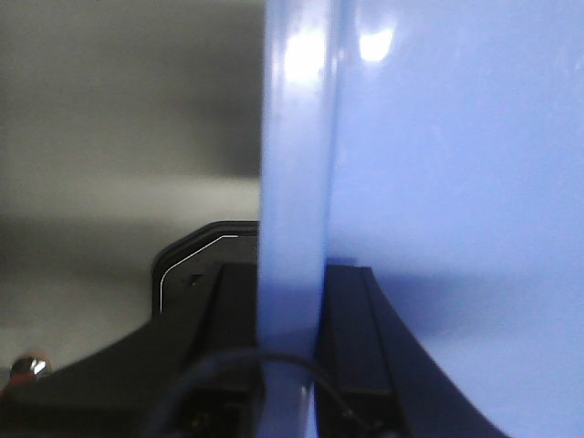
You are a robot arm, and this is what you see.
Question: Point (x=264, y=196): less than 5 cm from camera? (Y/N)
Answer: N

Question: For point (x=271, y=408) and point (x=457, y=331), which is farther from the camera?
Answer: Point (x=457, y=331)

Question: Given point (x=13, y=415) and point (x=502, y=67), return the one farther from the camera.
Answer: Point (x=502, y=67)

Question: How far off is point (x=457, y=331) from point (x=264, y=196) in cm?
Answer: Approximately 10.3 cm

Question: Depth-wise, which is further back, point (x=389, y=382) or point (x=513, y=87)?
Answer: Point (x=513, y=87)

